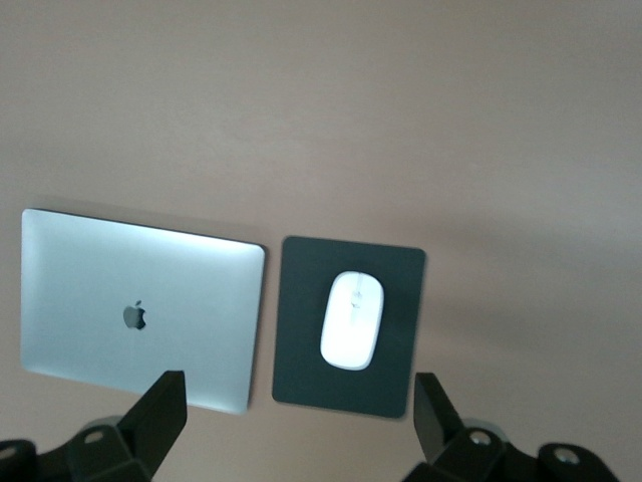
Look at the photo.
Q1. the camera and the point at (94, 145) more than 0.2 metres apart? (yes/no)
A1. Yes.

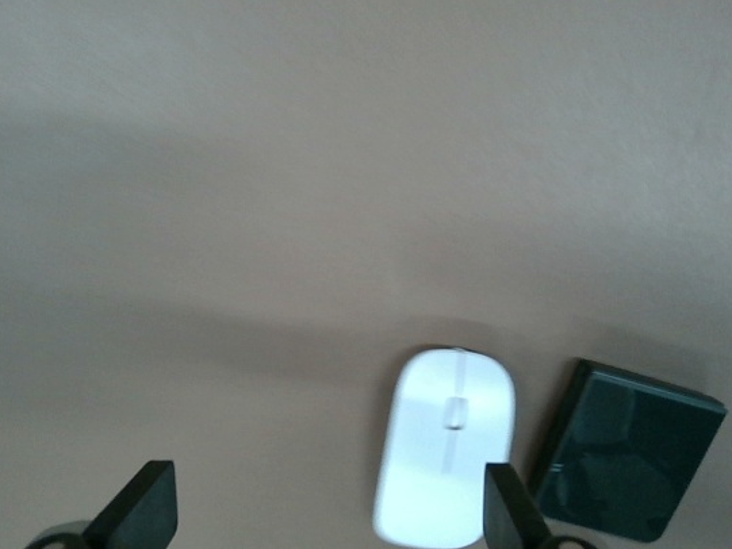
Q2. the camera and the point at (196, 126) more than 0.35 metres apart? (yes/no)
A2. No.

